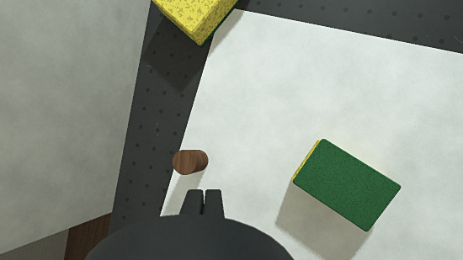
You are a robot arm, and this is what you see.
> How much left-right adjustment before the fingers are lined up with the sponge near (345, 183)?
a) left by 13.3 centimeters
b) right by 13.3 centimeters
b
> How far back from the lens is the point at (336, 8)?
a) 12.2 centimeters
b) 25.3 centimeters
b
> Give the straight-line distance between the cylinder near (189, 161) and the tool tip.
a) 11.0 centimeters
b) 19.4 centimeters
a
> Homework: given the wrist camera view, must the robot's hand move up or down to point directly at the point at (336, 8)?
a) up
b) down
a
